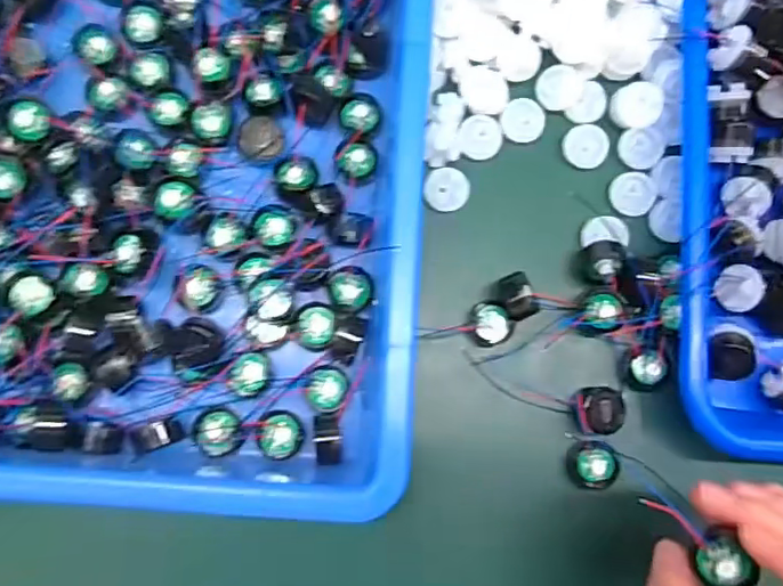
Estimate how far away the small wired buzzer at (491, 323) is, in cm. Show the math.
Edge pixels: (467, 323), (515, 323)
Real size ≈ 2.2 cm
Size in pixels = 515 − 467 = 48 px
Focal length ≈ 660 px
Distance = focal length × real size / size in pixels = 660 × 2.2 / 48 = 30.3 cm
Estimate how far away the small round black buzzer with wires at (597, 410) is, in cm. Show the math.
Edge pixels: (569, 410), (626, 410)
Real size ≈ 2.6 cm
Size in pixels = 626 − 569 = 57 px
Distance = focal length × real size / size in pixels = 660 × 2.6 / 57 = 30.1 cm
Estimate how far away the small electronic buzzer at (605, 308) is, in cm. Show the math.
Edge pixels: (600, 287), (600, 334)
Real size ≈ 2.2 cm
Size in pixels = 334 − 287 = 47 px
Distance = focal length × real size / size in pixels = 660 × 2.2 / 47 = 30.9 cm
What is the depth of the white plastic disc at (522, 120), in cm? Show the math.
Edge pixels: (499, 120), (546, 120)
Real size ≈ 2.3 cm
Size in pixels = 546 − 499 = 47 px
Distance = focal length × real size / size in pixels = 660 × 2.3 / 47 = 32.3 cm
